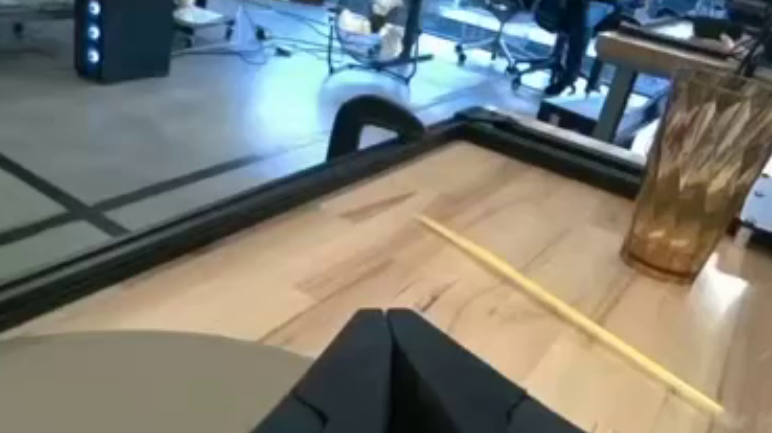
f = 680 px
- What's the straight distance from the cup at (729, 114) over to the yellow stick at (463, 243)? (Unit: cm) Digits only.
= 21.1
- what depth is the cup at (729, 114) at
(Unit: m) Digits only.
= 0.481
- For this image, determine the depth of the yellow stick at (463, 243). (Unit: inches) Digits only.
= 21.3
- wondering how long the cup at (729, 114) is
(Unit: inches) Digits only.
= 6.4
